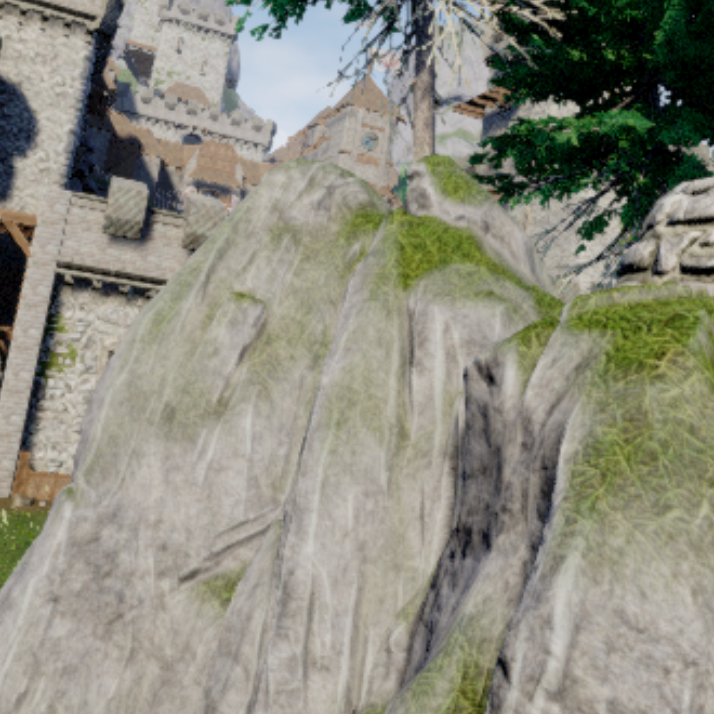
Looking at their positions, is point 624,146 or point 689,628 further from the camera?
point 624,146

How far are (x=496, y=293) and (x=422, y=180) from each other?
5.88ft

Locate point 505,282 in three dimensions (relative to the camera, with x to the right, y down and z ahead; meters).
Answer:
(1.01, -0.56, 4.98)

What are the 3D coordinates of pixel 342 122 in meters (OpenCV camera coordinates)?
(-1.58, -25.83, 72.67)

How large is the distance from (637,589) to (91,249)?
81.2 ft

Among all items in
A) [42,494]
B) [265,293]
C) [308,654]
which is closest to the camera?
[308,654]

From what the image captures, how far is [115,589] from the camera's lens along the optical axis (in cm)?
485

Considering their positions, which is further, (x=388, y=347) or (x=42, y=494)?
(x=42, y=494)

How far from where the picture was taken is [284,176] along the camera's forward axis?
728 centimetres

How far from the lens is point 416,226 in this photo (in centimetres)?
564

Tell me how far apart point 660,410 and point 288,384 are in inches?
140

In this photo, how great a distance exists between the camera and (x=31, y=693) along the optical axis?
14.7 feet

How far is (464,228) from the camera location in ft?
19.5

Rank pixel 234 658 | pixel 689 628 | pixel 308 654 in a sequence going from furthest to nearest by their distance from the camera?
pixel 234 658 > pixel 308 654 > pixel 689 628

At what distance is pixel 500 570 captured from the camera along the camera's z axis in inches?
105

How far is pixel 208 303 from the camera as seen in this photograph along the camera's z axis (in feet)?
19.8

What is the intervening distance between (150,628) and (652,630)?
3.77m

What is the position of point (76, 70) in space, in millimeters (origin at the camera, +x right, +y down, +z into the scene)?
(-12947, -13212, 28944)

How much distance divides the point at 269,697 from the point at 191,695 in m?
1.16

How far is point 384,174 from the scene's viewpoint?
243 feet

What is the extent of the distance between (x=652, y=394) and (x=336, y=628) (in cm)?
208

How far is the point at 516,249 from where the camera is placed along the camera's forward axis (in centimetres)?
669

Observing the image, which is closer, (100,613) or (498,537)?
(498,537)
